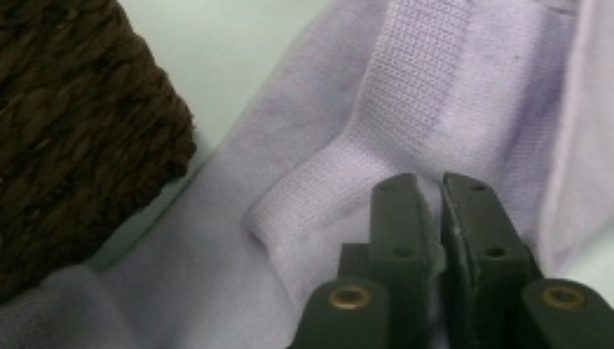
Distance of the spot at pixel (596, 80) from the lens in centimetres?
9.3
What's the depth of the spot at pixel (397, 277) in this frame in centimetres?
6.9
How far back from the lens is the spot at pixel (92, 26) in centimetres?
8.3
The spot at pixel (521, 329) vs the spot at pixel (345, 78): is the first one farther from the camera? True or false?
False
I want to know how far the spot at pixel (167, 111) is from the camera. (Unit: centimetres)
10.7
Say the depth of the spot at pixel (24, 43). (Unit: centimetres)
7.8
